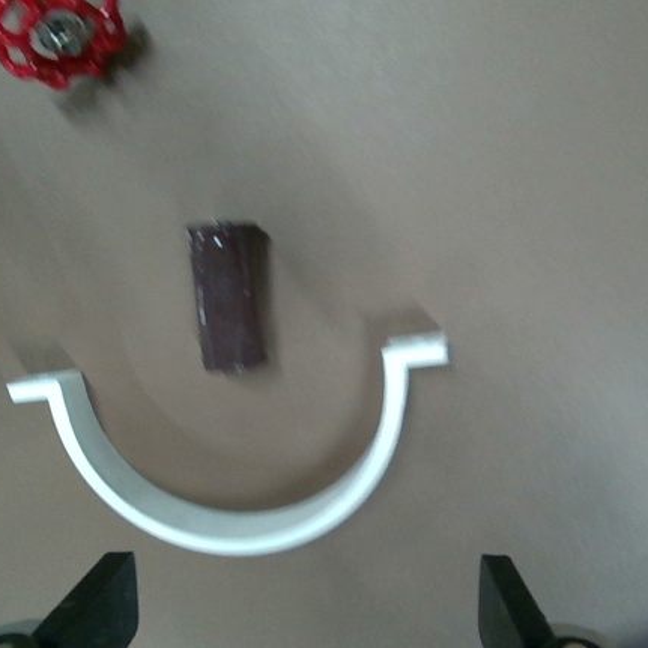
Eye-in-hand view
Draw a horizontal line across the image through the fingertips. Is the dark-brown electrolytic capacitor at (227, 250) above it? Yes
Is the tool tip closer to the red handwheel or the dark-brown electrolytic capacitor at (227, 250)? The dark-brown electrolytic capacitor
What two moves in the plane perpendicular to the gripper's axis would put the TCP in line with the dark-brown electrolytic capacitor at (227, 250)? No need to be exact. Left: 0.04 m, up: 0.10 m
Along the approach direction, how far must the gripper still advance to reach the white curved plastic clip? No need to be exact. 0.11 m
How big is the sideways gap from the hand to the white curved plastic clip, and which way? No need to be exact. Left: 0.06 m
